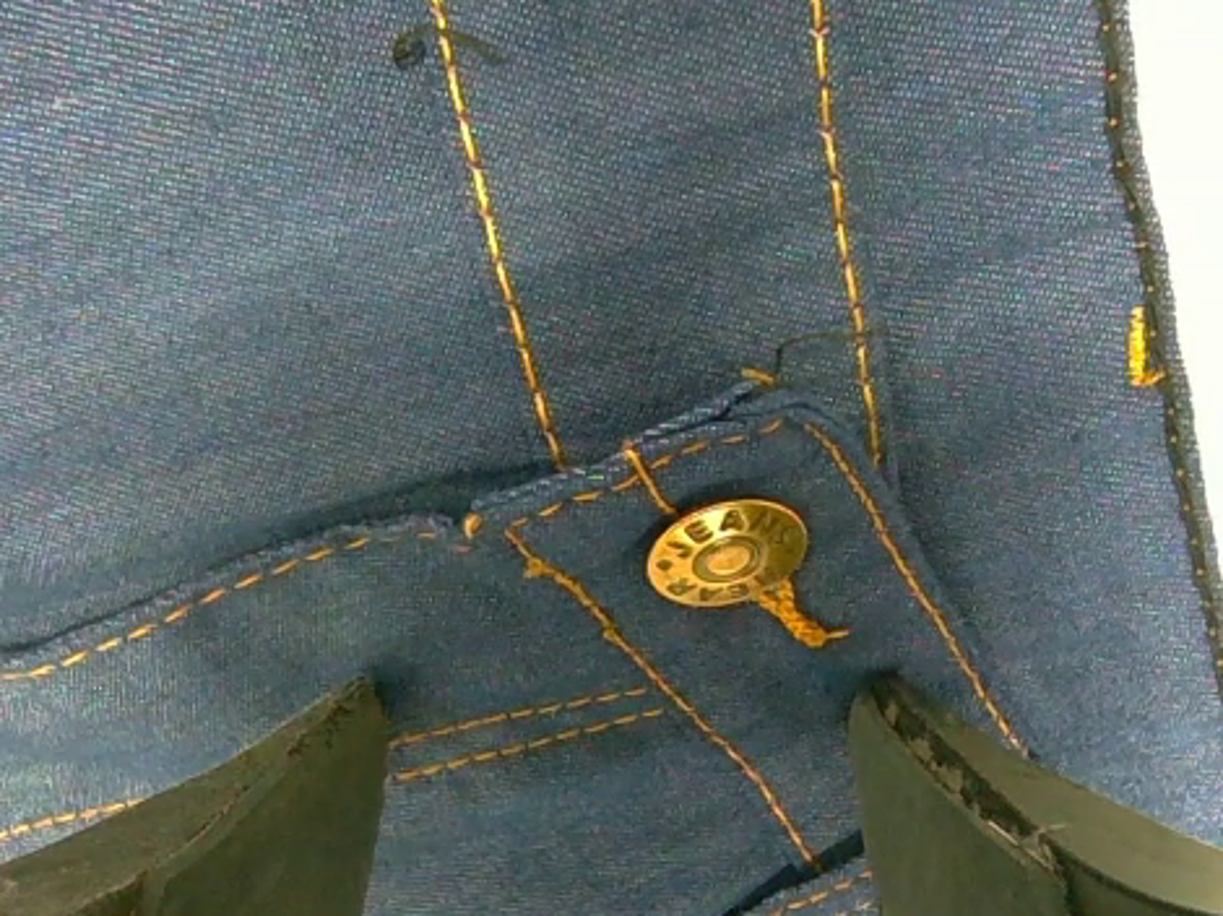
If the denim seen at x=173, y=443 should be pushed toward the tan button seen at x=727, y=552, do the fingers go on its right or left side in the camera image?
left
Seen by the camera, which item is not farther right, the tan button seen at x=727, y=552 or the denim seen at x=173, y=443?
the denim
